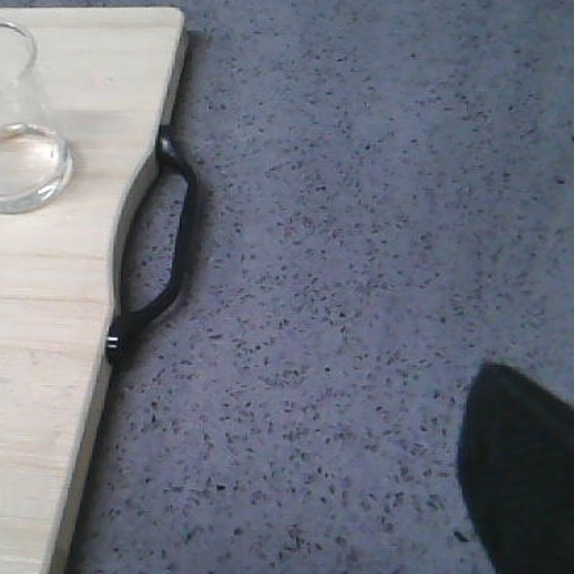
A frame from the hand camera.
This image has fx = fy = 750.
The remaining forward travel before the fingers are even with the black handle near (128, 326) is 13.8 cm.
